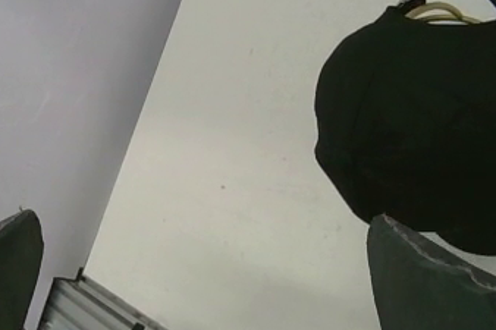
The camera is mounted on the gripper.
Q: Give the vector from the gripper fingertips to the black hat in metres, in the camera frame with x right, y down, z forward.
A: 0.141, -0.031, 0.208
